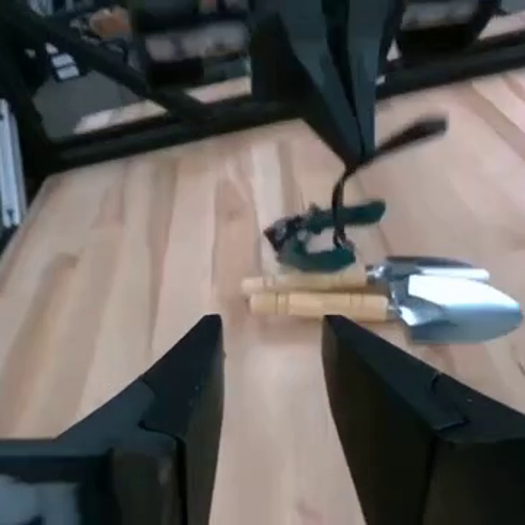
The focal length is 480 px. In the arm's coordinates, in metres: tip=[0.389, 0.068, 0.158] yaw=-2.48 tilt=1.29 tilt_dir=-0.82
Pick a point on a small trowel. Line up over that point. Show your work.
Small trowel: pixel (435, 292)
Going straight down, the gripper lands: below the image
Gap right in the image ≈ 0.080 m
Gap up in the image ≈ 0.160 m
Image right, in the arm's axes = (cos(yaw), sin(yaw)) = (cos(-2.48), sin(-2.48)) = (-0.789, -0.614)
Image up, in the arm's axes = (-sin(yaw), cos(yaw)) = (0.614, -0.789)
Move = gap right * image right + gap up * image up = 0.080 * (-0.789, -0.614) + 0.160 * (0.614, -0.789) = (0.035, -0.175) m
Goal = tip + move = (0.389, 0.068) + (0.035, -0.175) = (0.424, -0.107) m
Distance to move = sqrt(0.035^2 + (-0.175)^2) = 0.178 m
Lined up already (within 0.02 m)? 0.178 >= 0.02, so no
